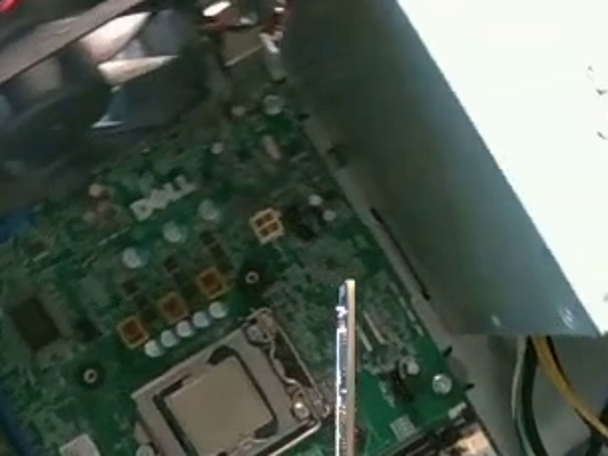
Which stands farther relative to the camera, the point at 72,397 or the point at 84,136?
the point at 72,397

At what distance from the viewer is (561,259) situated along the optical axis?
18.1 cm

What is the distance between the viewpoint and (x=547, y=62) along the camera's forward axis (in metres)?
0.187

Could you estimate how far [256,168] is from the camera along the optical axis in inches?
12.78

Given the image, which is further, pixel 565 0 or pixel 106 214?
pixel 106 214

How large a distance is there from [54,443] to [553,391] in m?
0.206

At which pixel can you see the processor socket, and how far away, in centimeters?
(210, 413), 30.4 centimeters

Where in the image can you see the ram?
(349, 455)

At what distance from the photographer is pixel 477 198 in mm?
209

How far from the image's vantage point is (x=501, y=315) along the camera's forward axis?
245 millimetres

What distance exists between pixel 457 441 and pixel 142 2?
0.208 metres

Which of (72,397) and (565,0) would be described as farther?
(72,397)

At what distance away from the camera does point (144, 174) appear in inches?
12.67

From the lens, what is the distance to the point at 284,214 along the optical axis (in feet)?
1.056

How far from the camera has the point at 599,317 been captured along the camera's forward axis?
0.180 metres

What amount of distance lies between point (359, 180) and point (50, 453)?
0.545 ft

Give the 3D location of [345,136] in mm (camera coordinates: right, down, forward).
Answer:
(16, -35, 312)

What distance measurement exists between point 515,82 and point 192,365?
17.5 cm

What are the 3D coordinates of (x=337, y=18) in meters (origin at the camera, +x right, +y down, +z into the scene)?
(0.010, -0.061, 0.240)
